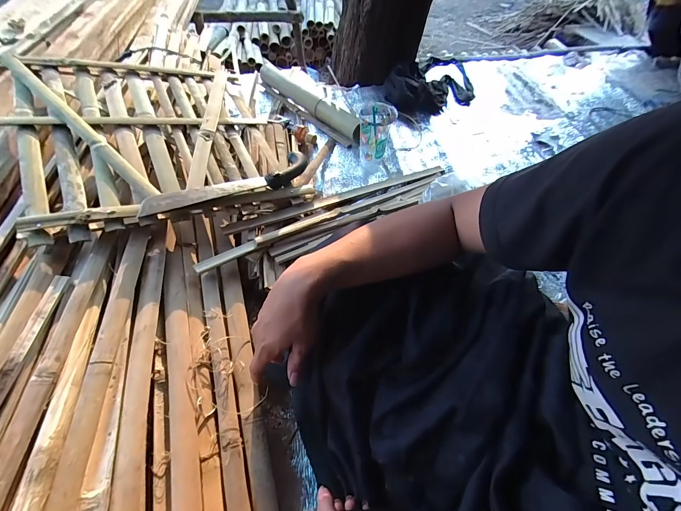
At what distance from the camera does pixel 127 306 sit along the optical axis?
462mm

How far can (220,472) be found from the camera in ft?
1.357

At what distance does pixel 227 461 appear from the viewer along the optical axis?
1.376ft

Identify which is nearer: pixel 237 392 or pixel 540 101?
pixel 237 392

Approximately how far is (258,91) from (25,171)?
0.790 metres

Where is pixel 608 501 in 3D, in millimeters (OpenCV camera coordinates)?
(230, 212, 262)

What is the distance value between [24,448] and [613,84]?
5.966 ft

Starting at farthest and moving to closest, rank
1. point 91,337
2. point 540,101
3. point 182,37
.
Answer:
point 540,101 > point 182,37 > point 91,337

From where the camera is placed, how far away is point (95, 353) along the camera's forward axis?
1.363 feet

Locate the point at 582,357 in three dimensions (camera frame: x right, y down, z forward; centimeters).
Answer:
(21.8, 9.2, 27.4)

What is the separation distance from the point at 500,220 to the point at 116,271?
554 millimetres

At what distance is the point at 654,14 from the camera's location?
1.157 meters

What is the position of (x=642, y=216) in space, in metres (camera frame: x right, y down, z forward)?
(0.200, -0.026, 0.202)

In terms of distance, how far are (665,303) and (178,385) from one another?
0.531 m

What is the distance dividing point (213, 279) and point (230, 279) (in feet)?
0.103

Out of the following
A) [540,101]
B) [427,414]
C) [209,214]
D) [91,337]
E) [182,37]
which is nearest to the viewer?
[427,414]

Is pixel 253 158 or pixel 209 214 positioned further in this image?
pixel 253 158

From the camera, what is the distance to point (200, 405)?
0.440 m

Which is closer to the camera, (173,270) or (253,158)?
(173,270)

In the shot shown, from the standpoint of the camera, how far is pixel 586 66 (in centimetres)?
120.7

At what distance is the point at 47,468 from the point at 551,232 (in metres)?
0.582

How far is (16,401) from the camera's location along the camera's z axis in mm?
373

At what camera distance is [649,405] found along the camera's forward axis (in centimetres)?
22.6
